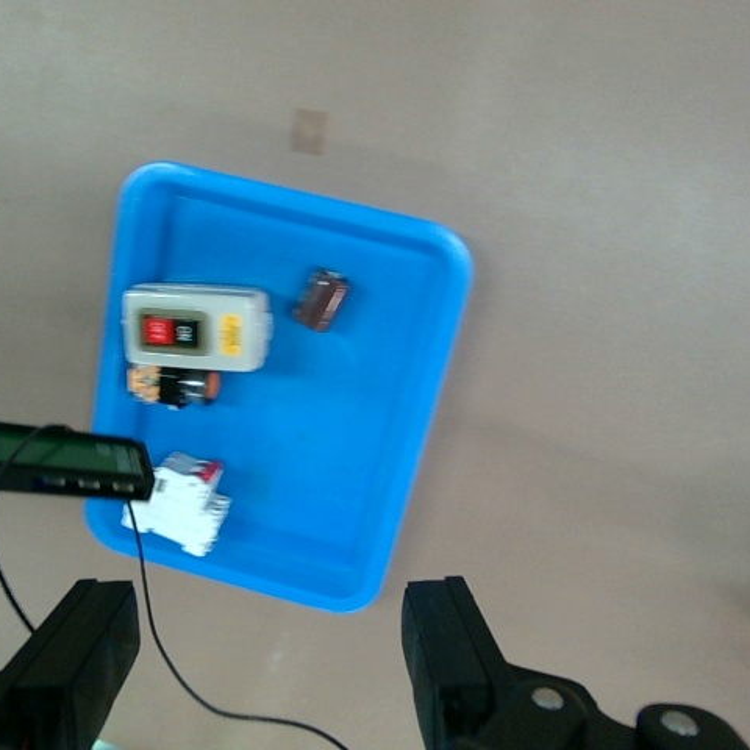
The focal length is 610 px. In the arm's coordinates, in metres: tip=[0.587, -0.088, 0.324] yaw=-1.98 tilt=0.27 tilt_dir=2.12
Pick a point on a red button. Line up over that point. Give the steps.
Red button: pixel (160, 335)
Where the gripper would land: (360, 335)
Error right in the picture ≈ -0.143 m
Error up in the picture ≈ 0.011 m
Picture right, in the arm's axes = (cos(yaw), sin(yaw)) = (cos(-1.98), sin(-1.98)) = (-0.398, -0.917)
Picture up, in the arm's axes = (-sin(yaw), cos(yaw)) = (0.917, -0.398)
Move = error right × picture right + error up × picture up = -0.143 × (-0.398, -0.917) + 0.011 × (0.917, -0.398) = (0.067, 0.127) m
New position = tip + move = (0.587, -0.088) + (0.067, 0.127) = (0.654, 0.039) m
Length of the move = √(0.067² + 0.127²) = 0.144 m
Lined up to begin with (within 0.02 m)? 0.144 ≥ 0.02, so no
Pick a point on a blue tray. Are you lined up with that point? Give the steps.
Blue tray: pixel (316, 433)
Where the gripper would land: (360, 335)
Error right in the picture ≈ -0.037 m
Error up in the picture ≈ -0.084 m
Picture right, in the arm's axes = (cos(yaw), sin(yaw)) = (cos(-1.98), sin(-1.98)) = (-0.398, -0.917)
Picture up, in the arm's axes = (-sin(yaw), cos(yaw)) = (0.917, -0.398)
Move = error right × picture right + error up × picture up = -0.037 × (-0.398, -0.917) + (-0.084) × (0.917, -0.398) = (-0.062, 0.067) m
New position = tip + move = (0.587, -0.088) + (-0.062, 0.067) = (0.525, -0.021) m
Length of the move = √((-0.062)² + 0.067²) = 0.091 m
Lined up (within 0.02 m)? 0.091 ≥ 0.02, so no
